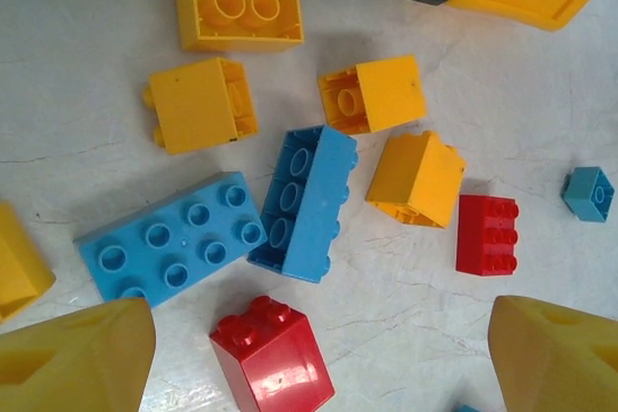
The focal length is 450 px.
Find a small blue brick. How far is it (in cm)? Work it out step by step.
Pixel: (588, 193)
Edge pixels: (580, 220), (594, 166)
Size in the image = √((594 - 580)² + (220 - 166)²) = 56 px
True size ≈ 4.4 cm
Depth = focal length · true size / size in the image = 450 · 4.4 / 56 = 35.4 cm
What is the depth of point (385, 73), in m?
0.207
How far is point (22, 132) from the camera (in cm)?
15.2
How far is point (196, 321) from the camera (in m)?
0.183
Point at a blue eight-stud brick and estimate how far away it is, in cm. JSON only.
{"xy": [171, 248], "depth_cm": 16.1}
